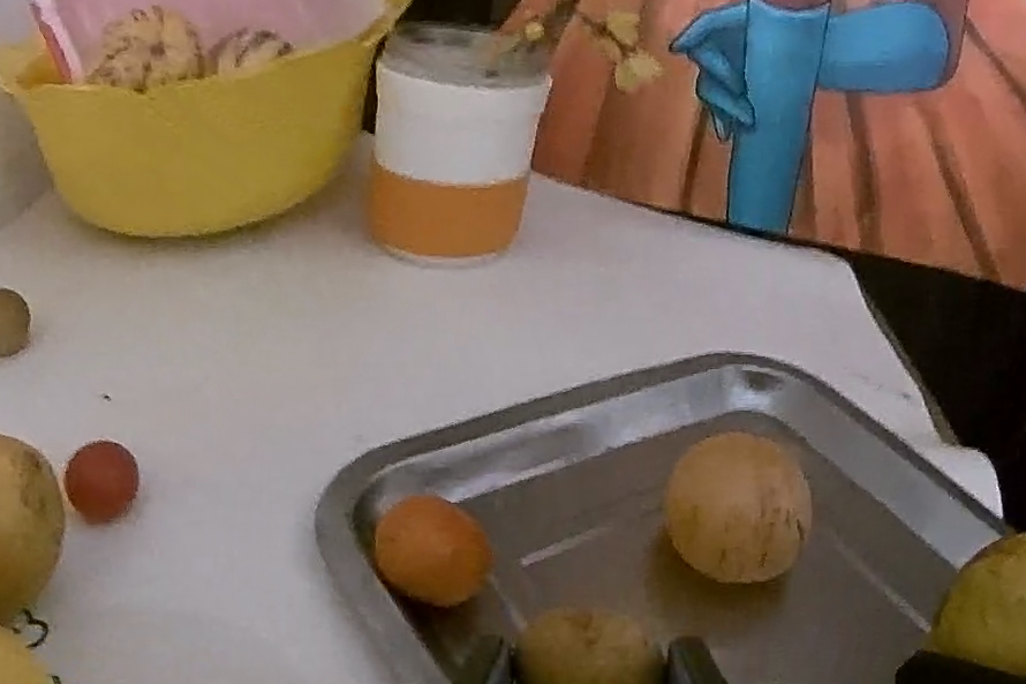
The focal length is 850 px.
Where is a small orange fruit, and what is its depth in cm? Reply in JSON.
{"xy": [431, 549], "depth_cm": 22.1}
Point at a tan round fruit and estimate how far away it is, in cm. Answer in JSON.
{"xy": [737, 505], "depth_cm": 24.3}
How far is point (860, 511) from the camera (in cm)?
29.6
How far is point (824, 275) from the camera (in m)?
0.496
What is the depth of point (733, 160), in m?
0.745
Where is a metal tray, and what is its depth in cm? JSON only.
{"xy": [854, 467], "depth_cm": 31.0}
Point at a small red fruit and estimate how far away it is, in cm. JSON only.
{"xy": [100, 478], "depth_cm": 22.6}
